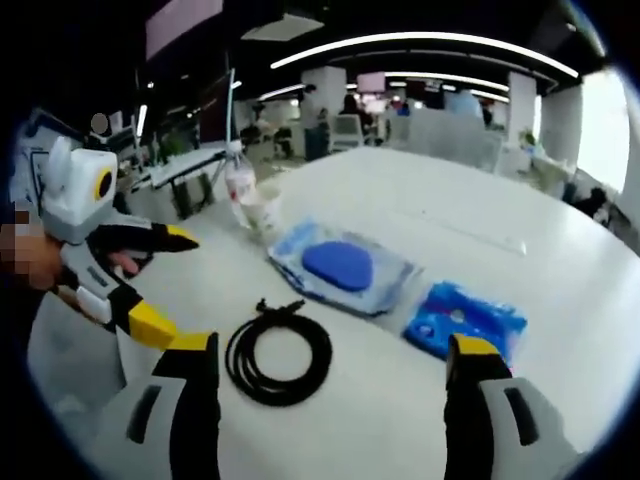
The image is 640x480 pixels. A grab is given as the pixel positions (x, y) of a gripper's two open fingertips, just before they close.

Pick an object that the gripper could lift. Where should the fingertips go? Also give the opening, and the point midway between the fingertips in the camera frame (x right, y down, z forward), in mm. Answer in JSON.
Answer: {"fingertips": [[222, 334], [277, 365]], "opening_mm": 83, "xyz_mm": [-90, 117, 200]}

